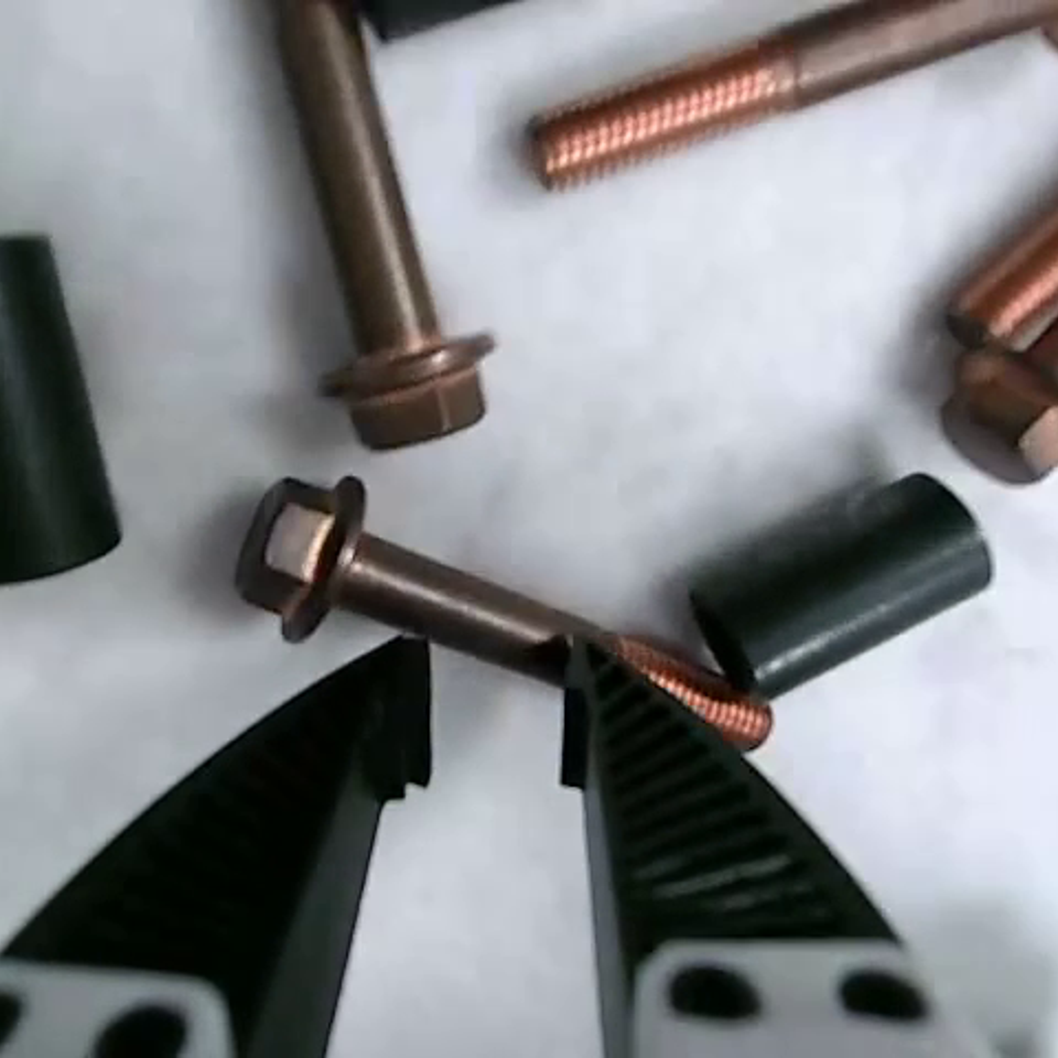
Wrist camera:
Measure longest side of the black sleeve. Answer: about 36 millimeters
Jaw opening for the black sleeve? Answer: about 17 millimeters
Checking: how far is the black sleeve seen at column 840, row 578 from the bolt seen at column 435, row 591? Answer: about 50 millimeters
